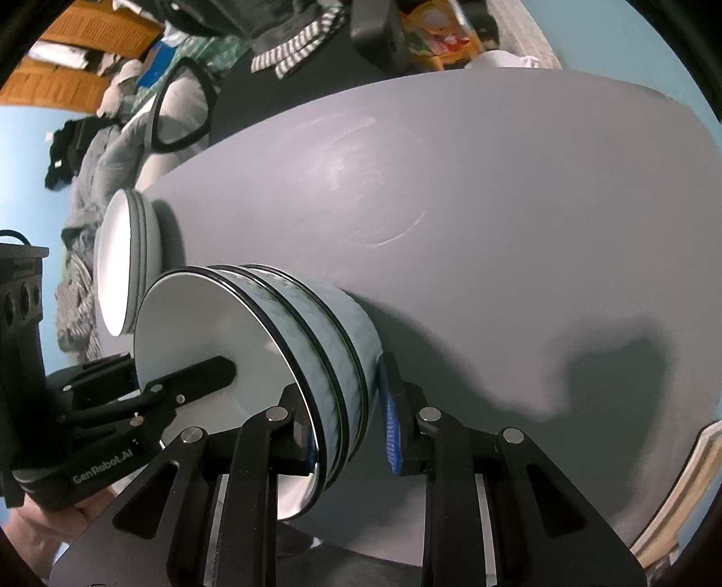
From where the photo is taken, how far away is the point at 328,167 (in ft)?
0.512

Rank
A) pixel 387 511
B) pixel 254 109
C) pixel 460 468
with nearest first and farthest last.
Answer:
pixel 460 468
pixel 387 511
pixel 254 109

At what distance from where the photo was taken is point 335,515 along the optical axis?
0.586ft

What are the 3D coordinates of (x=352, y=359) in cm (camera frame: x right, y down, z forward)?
(0.0, 2.5, 10.4)

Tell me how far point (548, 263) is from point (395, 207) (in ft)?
0.277

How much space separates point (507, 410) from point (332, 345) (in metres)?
0.103

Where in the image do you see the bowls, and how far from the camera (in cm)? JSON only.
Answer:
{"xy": [253, 366], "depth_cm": 14.6}

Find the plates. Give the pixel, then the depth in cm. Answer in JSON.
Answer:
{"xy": [131, 258], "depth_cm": 19.0}

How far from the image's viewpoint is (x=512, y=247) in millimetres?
117

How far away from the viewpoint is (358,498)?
0.167m

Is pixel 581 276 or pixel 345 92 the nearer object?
pixel 581 276

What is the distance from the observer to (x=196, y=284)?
0.115 metres

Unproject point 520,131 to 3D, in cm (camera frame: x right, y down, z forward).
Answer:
(8.8, -8.4, 10.6)

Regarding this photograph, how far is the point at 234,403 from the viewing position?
0.148 metres

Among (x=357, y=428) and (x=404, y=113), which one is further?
(x=404, y=113)

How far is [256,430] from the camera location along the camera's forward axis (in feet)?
0.233

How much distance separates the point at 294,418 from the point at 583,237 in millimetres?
148

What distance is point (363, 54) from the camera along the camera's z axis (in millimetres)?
342

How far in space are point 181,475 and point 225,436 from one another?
0.023 meters
